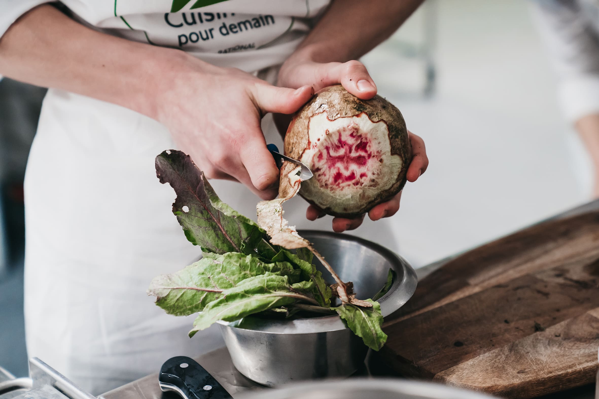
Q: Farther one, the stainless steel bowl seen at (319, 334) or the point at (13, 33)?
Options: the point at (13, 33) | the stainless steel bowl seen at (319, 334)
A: the point at (13, 33)
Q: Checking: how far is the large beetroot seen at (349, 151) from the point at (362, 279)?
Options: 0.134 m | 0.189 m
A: 0.134 m
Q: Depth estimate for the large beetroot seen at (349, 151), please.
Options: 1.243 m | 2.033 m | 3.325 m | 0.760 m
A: 0.760 m
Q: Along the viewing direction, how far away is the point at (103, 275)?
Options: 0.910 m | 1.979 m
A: 0.910 m
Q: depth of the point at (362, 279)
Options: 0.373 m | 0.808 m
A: 0.808 m
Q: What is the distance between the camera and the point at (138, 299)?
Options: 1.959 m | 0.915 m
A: 0.915 m
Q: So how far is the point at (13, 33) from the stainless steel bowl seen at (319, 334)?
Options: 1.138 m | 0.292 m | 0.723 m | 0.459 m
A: 0.459 m
